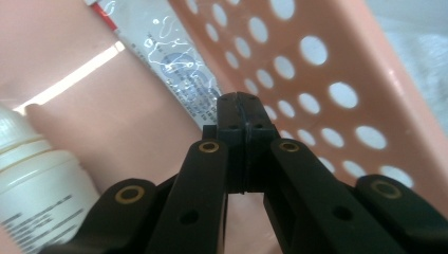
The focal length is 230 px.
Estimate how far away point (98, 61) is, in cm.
11.1
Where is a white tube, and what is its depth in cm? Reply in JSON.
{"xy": [174, 69], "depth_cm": 10.6}
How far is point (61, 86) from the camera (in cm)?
10.8
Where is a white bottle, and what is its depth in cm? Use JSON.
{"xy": [37, 180], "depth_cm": 8.4}
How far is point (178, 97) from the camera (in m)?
0.11
